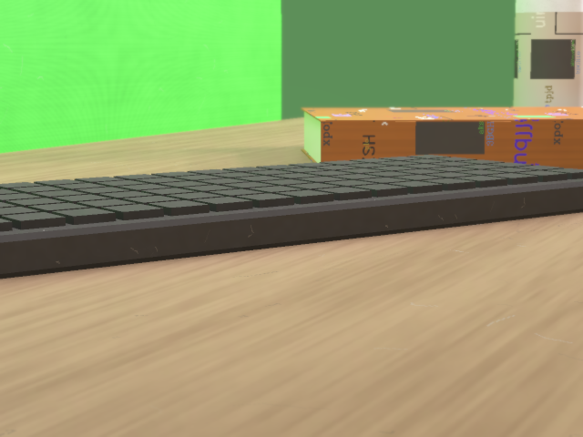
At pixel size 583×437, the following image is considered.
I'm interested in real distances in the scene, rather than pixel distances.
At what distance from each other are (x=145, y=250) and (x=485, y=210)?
162mm

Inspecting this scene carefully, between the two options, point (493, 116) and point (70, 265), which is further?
point (493, 116)

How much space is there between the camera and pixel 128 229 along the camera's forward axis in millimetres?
434

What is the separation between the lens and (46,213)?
439 millimetres

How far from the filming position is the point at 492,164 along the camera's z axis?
0.620 meters

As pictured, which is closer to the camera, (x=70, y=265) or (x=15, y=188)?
(x=70, y=265)

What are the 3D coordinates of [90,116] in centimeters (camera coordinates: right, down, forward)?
(-17.1, -8.7, 110.1)

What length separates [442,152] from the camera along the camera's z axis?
0.766 meters

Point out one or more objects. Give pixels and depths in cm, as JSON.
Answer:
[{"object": "keyboard", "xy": [264, 208], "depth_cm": 47.5}]

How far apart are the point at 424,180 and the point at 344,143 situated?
0.721ft

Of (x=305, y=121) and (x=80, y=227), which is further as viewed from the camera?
(x=305, y=121)

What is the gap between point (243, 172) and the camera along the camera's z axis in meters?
0.587

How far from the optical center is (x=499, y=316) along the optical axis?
0.353 m

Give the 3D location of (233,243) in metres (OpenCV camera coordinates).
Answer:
(-0.021, 0.009, 0.460)

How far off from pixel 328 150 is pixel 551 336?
1.444 ft

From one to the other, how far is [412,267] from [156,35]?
797 mm

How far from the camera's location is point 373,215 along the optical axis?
19.61 inches

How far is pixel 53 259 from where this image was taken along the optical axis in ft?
1.373
